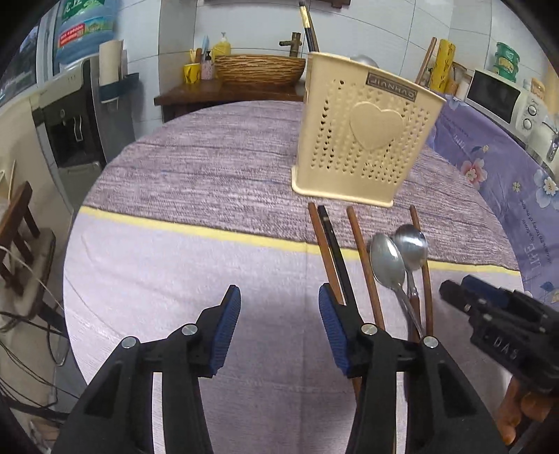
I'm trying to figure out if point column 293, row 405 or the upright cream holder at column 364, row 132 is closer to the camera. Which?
Point column 293, row 405
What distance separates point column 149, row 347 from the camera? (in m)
0.067 metres
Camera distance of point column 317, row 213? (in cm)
21.9 centimetres
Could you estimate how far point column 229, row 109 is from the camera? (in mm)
440 millimetres
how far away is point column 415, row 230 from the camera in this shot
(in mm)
193 millimetres
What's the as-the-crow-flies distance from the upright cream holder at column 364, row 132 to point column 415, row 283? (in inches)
6.1 inches
